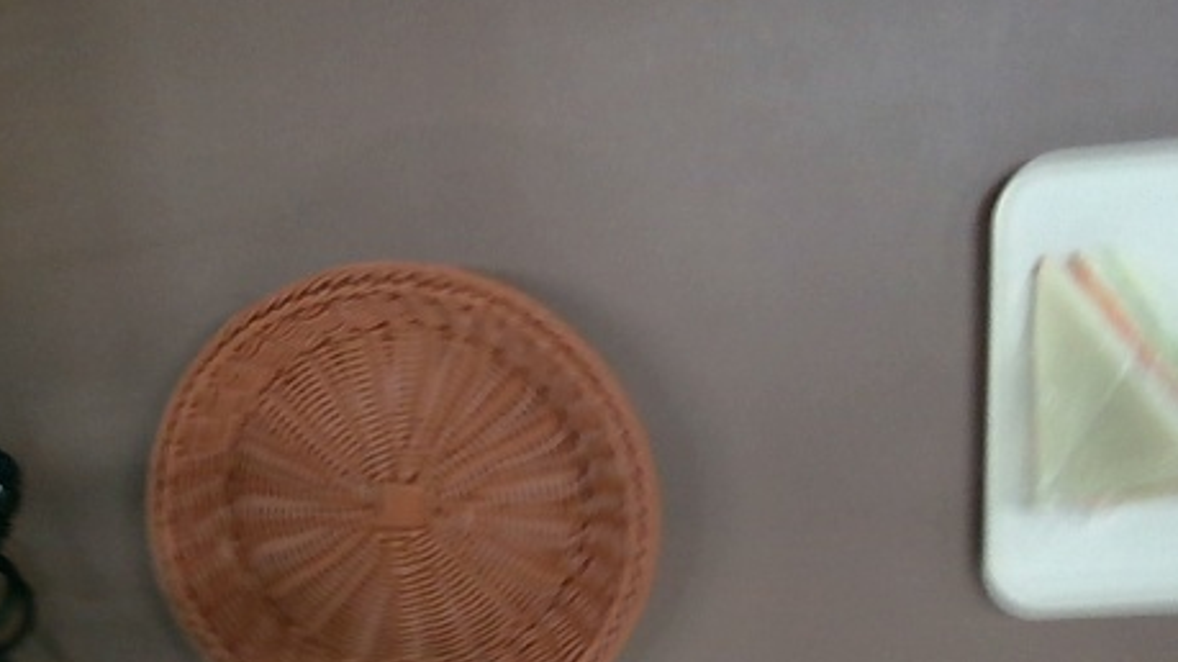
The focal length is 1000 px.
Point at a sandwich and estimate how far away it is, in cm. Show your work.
Pixel: (1125, 386)
Endpoints: (1145, 291), (1145, 499)
Size in the image = 499 - 291 = 208 px
Real size ≈ 12.0 cm
Depth = focal length × real size / size in the image = 1000 × 12.0 / 208 = 57.7 cm
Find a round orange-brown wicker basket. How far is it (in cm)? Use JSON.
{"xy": [406, 506], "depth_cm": 60.4}
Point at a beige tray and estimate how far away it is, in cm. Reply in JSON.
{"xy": [1112, 573], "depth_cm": 58.4}
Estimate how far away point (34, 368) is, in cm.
61.5
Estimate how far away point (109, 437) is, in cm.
62.1
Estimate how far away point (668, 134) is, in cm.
55.6
